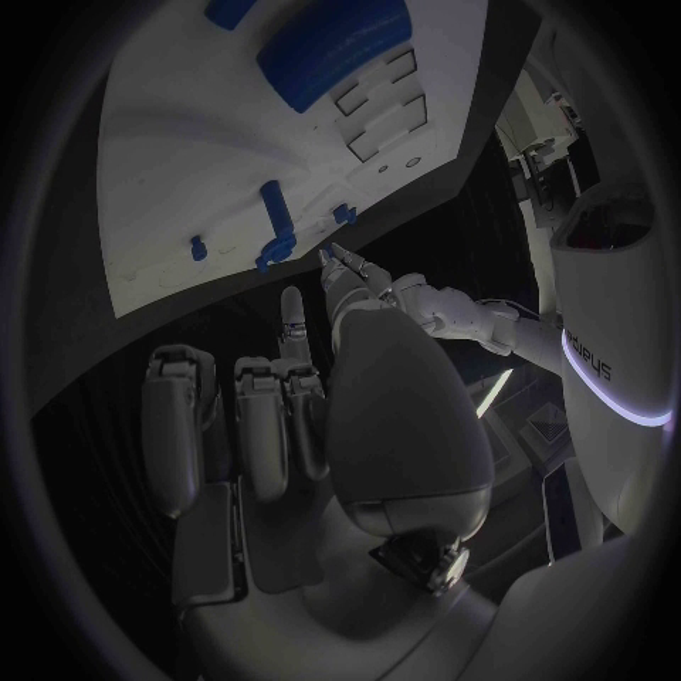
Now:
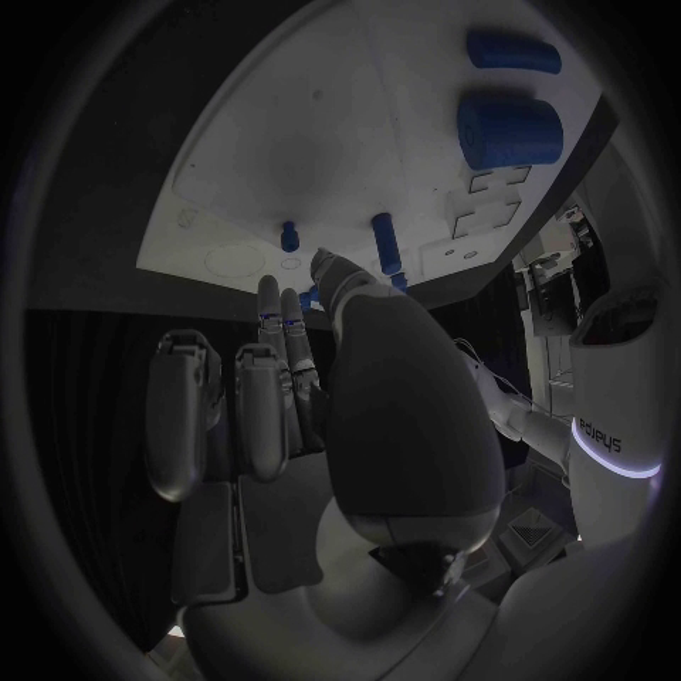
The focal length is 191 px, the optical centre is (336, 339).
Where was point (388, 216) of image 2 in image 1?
[272, 182]
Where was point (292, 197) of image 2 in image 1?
[183, 226]
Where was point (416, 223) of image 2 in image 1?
[320, 163]
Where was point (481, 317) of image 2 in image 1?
[475, 213]
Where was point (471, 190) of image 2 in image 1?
[347, 112]
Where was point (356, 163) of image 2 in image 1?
[206, 179]
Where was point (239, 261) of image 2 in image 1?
[185, 270]
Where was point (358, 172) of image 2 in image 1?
[213, 181]
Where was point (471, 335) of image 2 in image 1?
[467, 234]
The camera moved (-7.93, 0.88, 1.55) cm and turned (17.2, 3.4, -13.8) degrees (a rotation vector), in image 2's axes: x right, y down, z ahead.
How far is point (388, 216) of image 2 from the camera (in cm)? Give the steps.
In image 1: (272, 182)
Lens distortion: too large to triangulate
Depth by eye ≈ 13.3 cm
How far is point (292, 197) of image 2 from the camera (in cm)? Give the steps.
In image 1: (183, 226)
Lens distortion: too large to triangulate
Depth by eye ≈ 10.3 cm
